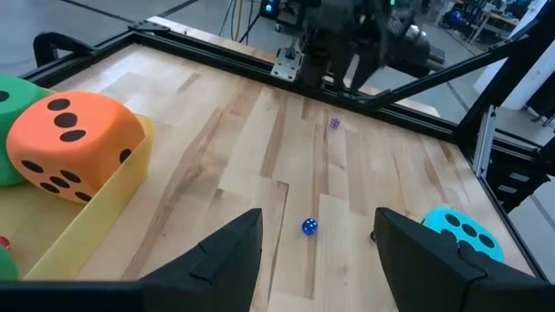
<question>In terms of the image's left and right, which way does the teal die located at (x=445, y=220) go to reach the orange die located at (x=76, y=133)?</question>
<answer>left</answer>
<question>For the small blue die located at (x=308, y=224) to reach the location of the teal die located at (x=445, y=220), what distances along the camera's left/right, up/down and forward/back are needed? Use m. Use signs: + is right and down and forward.</question>
<answer>(0.142, -0.011, -0.036)</answer>
<question>which direction does the small blue die located at (x=308, y=224) need to be dragged to reach the green die located at (x=21, y=92), right or left?</question>
<answer>left</answer>
<question>Up or down: which image direction moves the gripper toward the green die located at (x=21, y=92)?</question>
<answer>up</answer>
